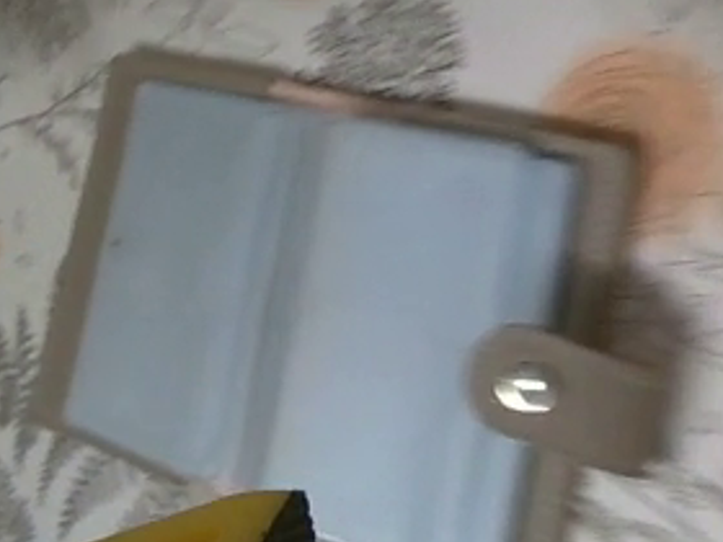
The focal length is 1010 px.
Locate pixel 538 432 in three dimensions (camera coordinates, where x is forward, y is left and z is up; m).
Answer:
(0.189, -0.033, -0.030)

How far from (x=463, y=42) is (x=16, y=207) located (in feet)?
0.53

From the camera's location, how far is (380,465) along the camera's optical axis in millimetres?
231

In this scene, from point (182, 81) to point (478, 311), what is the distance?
114 millimetres

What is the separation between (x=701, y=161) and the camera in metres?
0.19

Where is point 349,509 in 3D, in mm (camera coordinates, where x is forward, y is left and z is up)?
(236, 2, -53)

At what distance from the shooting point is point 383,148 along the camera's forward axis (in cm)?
23.0

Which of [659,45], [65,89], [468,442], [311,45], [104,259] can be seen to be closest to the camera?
[659,45]

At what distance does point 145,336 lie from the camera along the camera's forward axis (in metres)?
0.27

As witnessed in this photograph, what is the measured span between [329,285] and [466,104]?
0.170 feet

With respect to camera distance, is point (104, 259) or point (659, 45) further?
point (104, 259)

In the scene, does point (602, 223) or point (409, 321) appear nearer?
point (602, 223)

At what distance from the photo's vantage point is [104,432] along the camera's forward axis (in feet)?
0.93

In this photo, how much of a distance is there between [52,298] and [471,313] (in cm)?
14.7

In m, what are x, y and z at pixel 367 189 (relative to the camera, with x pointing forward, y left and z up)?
(0.232, -0.002, 0.019)

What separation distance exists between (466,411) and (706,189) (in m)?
0.07

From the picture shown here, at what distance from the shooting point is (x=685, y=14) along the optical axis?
195 millimetres

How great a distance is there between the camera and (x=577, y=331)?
0.20m

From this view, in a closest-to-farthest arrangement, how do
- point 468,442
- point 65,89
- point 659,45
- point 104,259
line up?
1. point 659,45
2. point 468,442
3. point 104,259
4. point 65,89

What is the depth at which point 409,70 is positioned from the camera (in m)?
0.24

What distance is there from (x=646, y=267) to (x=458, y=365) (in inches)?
1.80

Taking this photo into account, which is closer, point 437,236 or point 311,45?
point 437,236

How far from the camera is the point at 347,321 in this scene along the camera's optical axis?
0.772 feet
